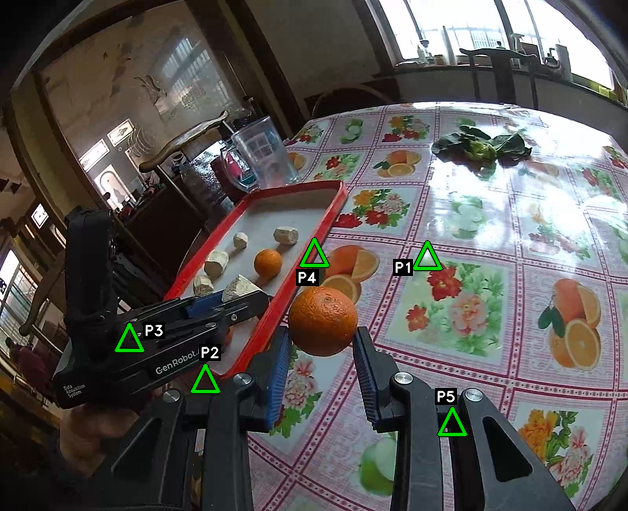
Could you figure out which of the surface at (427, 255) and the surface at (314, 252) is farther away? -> surface at (314, 252)
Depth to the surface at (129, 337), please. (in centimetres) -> 10.9
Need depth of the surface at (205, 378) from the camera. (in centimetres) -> 21.5
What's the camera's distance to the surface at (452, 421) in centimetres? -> 6.3
